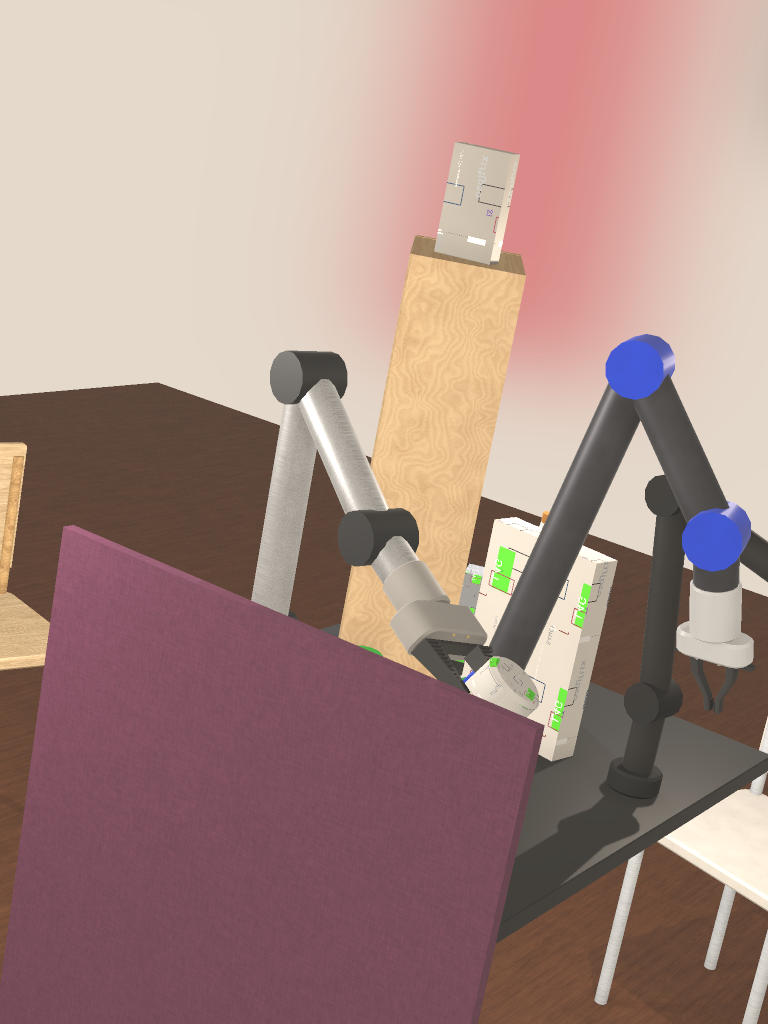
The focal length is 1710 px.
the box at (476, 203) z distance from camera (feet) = 8.6
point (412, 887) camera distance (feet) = 7.0
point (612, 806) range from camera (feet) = 8.3
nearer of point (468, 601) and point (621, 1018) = point (468, 601)
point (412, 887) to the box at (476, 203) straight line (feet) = 3.5
